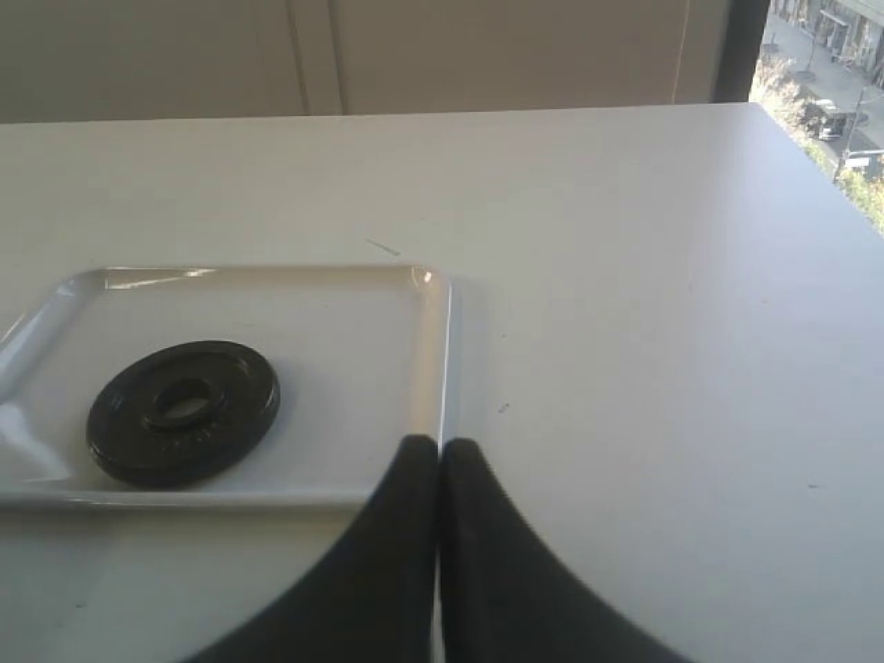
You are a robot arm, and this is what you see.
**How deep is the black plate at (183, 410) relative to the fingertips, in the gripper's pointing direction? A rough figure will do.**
9 inches

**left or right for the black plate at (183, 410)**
left

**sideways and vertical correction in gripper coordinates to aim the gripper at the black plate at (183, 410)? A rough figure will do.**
5 inches left, 4 inches down

